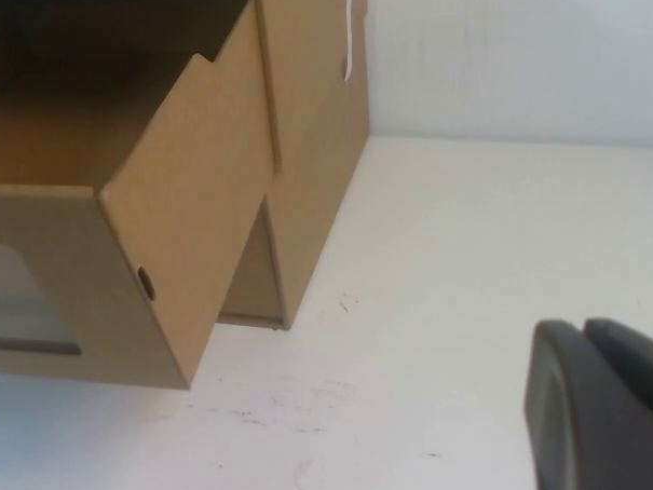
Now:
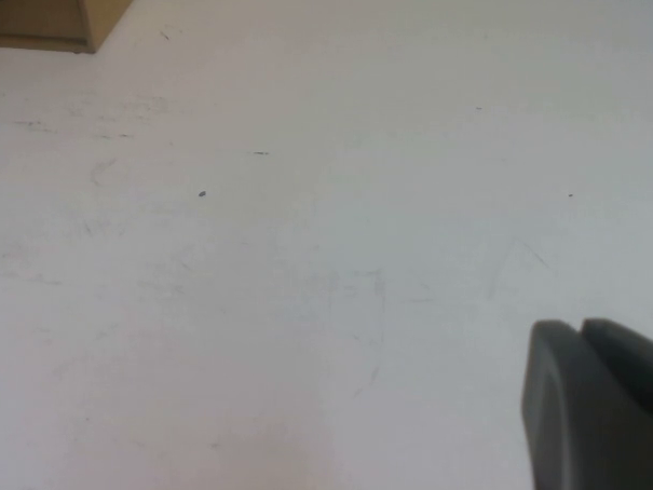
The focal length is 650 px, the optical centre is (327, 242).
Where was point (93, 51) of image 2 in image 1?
[287, 327]
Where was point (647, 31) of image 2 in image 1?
out of view
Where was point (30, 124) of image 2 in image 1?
[243, 414]
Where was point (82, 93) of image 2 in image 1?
[281, 377]
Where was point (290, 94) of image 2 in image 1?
[457, 380]
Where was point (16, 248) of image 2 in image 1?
out of view
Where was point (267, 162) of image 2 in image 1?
[440, 467]
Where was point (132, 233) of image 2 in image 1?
out of view
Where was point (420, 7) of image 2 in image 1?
[572, 265]
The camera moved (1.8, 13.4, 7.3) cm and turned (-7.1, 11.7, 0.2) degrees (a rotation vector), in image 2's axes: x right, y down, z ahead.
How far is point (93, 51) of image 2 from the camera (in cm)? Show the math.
Same point in image 1: (287, 327)
Lens distortion: small
With the camera's turn undone = (287, 327) rotated by (7.1, -11.7, -0.2) degrees = (151, 248)
Disparity in y = 248 − 51 = 197 px
Pixels from centre = 248 − 242 = 6 px
Depth = (focal length × move down − pixels from centre × move ahead) ÷ disparity = (650 × 13.4 − 6 × 7.3) ÷ 197 = (8710 − 43.8) ÷ 197 = 8666.2 ÷ 197 = 44.0 cm
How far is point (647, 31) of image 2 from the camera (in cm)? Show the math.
Same point in image 1: out of view, so can't triangulate
Depth by eye ≈ 50.0 cm
